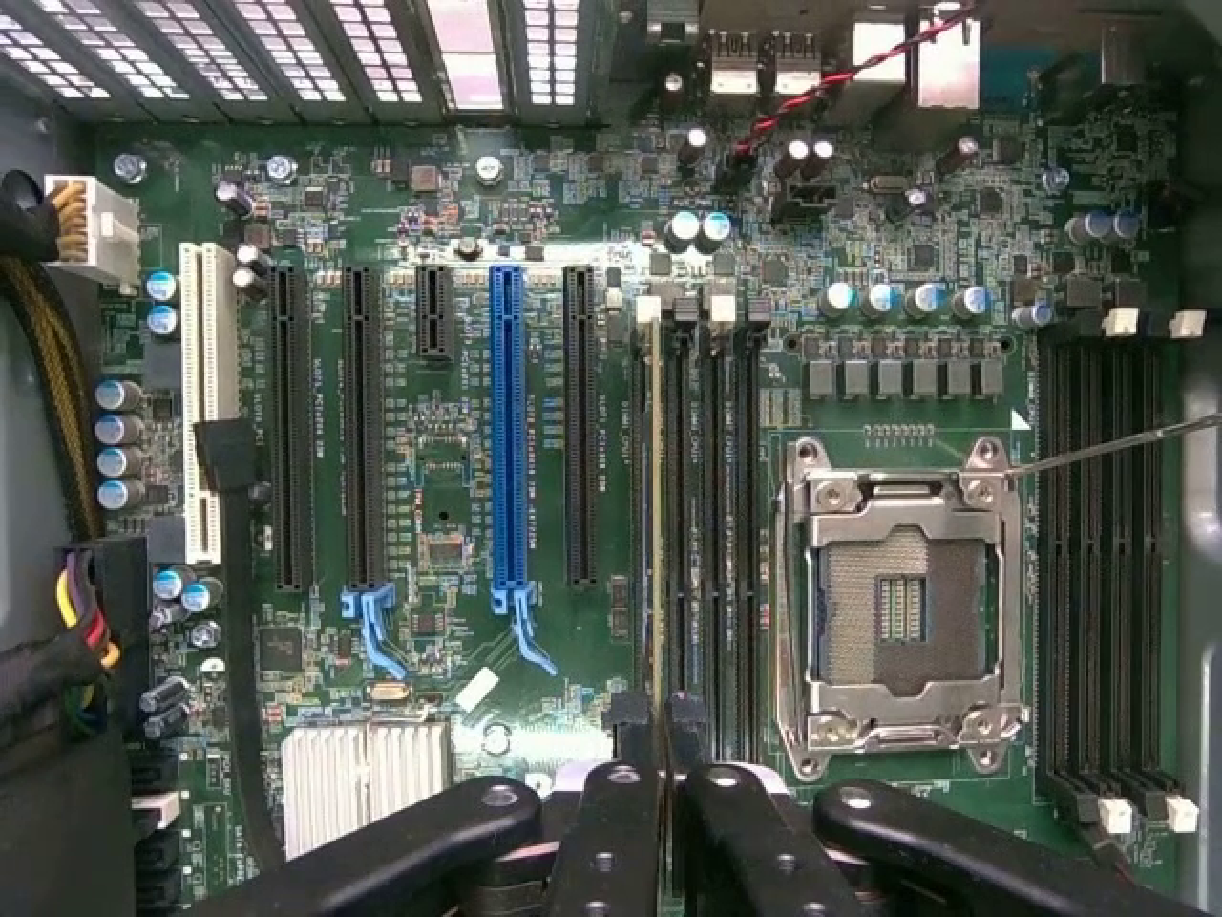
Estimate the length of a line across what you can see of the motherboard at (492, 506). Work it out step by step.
Actual size ≈ 31.9 cm
Edge pixels: (109, 515), (1177, 490)
Apparent size = √((1177 − 109)² + (515 − 490)²) = 1068 px
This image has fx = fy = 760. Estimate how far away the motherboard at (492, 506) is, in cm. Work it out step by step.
Depth = focal length × actual size / apparent size = 760 × 31.9 / 1068 = 22.7 cm
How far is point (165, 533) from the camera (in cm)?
20.9
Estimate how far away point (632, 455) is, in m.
0.220
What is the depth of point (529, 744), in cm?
21.9
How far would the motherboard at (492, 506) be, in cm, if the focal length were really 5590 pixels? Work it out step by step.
Depth = focal length × actual size / apparent size = 5590 × 31.9 / 1068 = 167.0 cm
